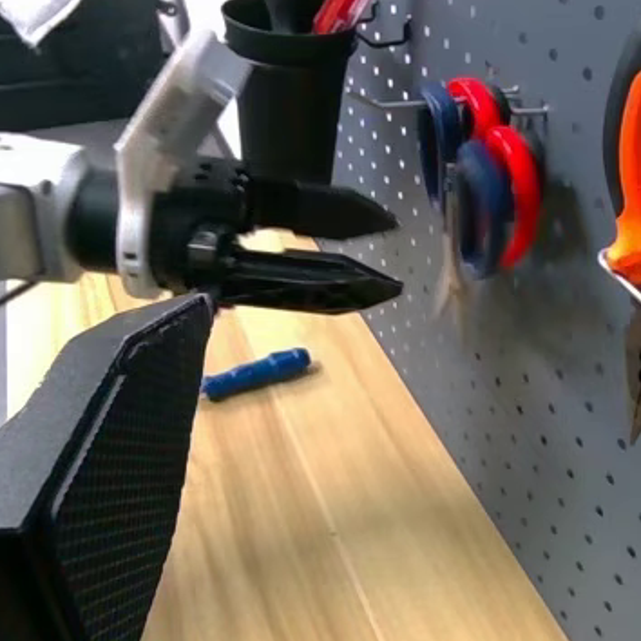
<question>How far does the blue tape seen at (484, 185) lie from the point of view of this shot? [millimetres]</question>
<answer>308 mm</answer>
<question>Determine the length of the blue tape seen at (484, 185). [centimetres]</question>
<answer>6.2 cm</answer>
